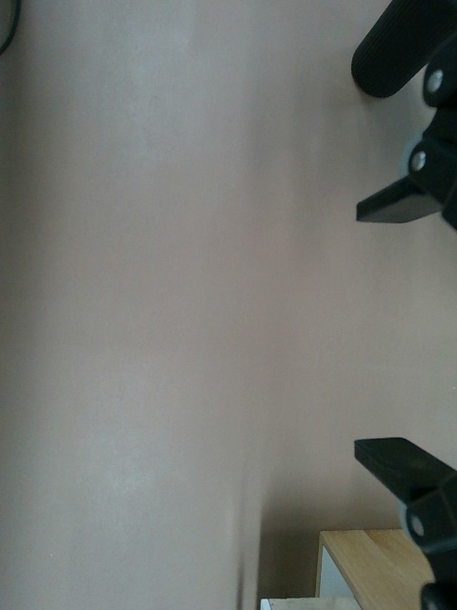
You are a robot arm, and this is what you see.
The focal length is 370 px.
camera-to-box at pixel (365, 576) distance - 0.487 metres
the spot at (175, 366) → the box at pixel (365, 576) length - 0.381 metres
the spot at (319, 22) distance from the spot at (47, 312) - 0.608 metres
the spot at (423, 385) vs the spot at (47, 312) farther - The spot at (423, 385)
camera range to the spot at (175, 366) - 0.544 metres
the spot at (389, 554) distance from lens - 0.529 metres
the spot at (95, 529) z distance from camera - 0.528 metres
